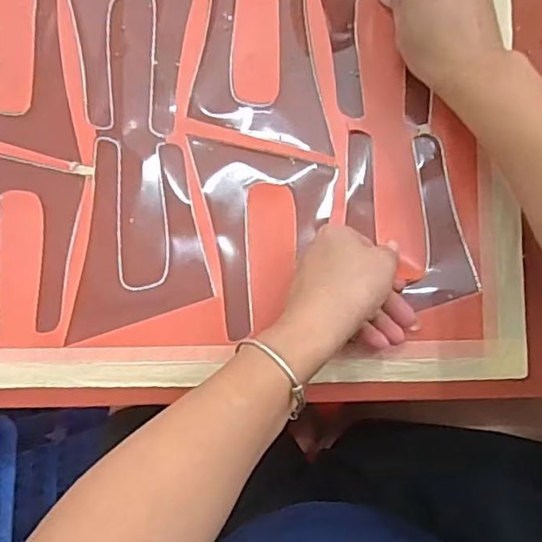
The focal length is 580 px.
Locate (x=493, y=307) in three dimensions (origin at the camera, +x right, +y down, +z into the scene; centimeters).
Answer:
(16.1, 2.7, 41.2)

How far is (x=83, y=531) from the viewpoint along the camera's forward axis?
28.4 centimetres

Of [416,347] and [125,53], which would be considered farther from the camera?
[125,53]

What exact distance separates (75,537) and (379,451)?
0.35 meters

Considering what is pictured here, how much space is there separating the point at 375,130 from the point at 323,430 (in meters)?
0.51

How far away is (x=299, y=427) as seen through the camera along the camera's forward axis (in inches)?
32.73

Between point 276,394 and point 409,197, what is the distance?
189mm

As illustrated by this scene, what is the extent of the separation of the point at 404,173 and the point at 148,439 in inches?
10.27

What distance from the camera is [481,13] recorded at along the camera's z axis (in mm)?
384

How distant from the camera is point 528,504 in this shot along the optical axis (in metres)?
0.52

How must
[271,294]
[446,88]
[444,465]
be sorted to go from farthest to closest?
[444,465] > [271,294] > [446,88]

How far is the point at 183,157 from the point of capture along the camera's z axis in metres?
0.45

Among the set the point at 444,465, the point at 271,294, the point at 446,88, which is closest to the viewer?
the point at 446,88

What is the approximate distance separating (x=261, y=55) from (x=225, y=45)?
0.03 meters

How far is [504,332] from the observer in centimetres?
40.8

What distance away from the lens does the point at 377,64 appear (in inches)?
17.46

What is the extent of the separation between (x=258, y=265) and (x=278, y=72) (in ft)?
0.49

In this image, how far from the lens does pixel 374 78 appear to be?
442 mm

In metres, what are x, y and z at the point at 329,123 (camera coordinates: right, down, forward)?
(0.045, -0.112, 0.444)

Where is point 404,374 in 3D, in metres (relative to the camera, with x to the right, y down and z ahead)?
(0.098, 0.076, 0.416)

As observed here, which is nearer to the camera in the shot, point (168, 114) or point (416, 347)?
point (416, 347)

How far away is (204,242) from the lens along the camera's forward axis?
1.458 feet
